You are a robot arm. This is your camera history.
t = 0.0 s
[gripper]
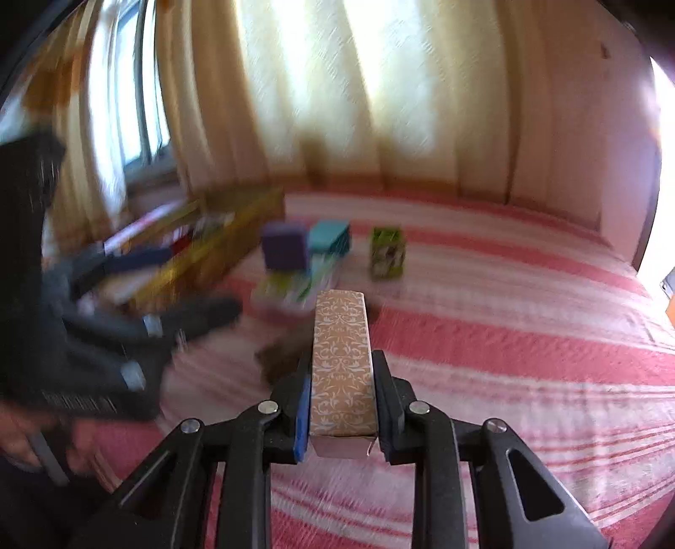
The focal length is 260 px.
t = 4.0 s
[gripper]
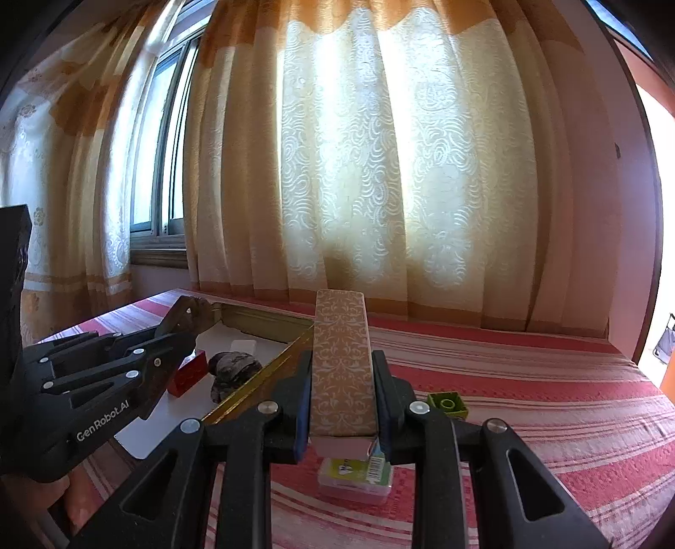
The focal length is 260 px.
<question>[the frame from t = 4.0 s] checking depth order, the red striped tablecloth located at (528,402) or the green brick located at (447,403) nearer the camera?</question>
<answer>the green brick</answer>
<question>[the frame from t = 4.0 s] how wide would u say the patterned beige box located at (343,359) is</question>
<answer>2.4 cm</answer>
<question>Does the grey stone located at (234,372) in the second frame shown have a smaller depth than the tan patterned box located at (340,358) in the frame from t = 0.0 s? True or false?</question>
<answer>false</answer>
